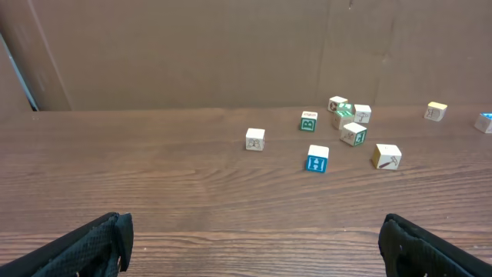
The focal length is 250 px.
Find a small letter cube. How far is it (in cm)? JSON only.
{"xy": [387, 157], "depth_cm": 38.6}
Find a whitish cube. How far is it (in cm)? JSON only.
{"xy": [255, 134], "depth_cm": 44.4}
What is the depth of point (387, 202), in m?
0.335
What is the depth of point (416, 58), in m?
0.574
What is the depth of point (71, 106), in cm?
69.3
